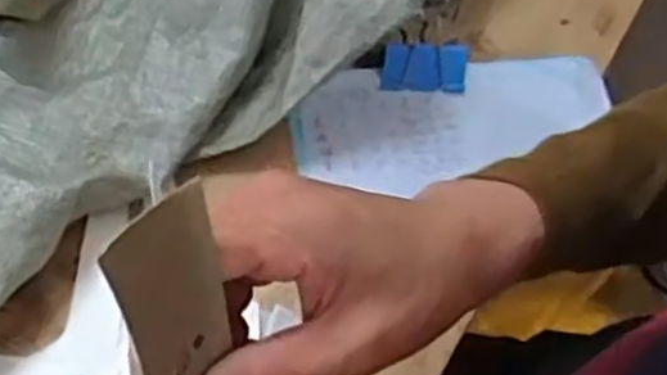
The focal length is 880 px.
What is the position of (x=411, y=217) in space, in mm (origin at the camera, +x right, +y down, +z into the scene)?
(25, 10, 294)

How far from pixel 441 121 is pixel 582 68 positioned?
0.097 m

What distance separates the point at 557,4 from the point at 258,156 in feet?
0.763

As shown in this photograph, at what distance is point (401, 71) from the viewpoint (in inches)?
21.71

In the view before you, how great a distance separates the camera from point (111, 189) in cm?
46.0

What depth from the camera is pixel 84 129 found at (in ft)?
1.606

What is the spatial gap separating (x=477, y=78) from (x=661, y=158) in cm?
20.5

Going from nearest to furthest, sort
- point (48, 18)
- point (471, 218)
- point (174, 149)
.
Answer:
point (471, 218)
point (174, 149)
point (48, 18)

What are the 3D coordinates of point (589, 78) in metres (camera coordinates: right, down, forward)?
(0.156, -0.065, 0.571)

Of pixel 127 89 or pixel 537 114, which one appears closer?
pixel 127 89

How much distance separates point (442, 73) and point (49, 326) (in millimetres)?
277

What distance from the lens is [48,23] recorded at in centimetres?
53.3

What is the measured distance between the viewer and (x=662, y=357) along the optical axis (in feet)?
0.963

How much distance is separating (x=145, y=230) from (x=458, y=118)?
34.5cm

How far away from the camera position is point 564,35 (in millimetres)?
600

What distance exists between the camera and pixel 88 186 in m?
0.448

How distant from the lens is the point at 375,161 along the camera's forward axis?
0.524 m

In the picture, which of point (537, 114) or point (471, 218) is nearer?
point (471, 218)

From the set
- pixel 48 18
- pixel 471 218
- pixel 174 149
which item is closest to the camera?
pixel 471 218

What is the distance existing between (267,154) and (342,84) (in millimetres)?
66

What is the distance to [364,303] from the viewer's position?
27.4cm

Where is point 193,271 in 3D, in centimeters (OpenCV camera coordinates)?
(-4.0, 2.4, 24.9)
